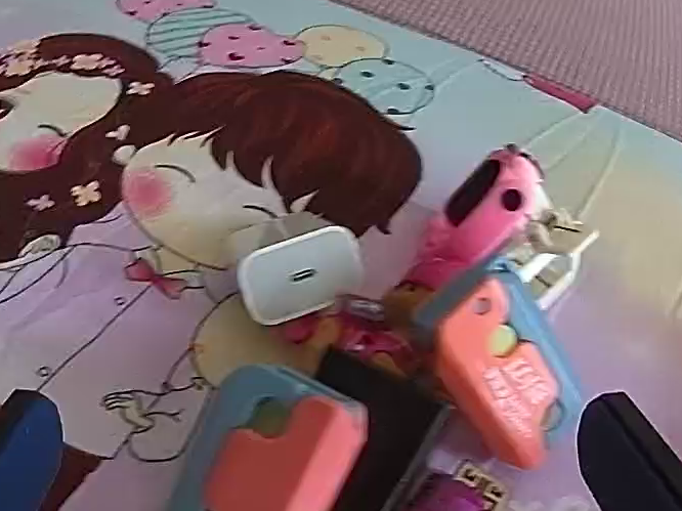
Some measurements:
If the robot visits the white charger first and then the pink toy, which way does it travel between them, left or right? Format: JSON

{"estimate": "right"}

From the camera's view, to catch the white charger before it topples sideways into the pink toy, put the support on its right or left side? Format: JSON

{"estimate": "right"}

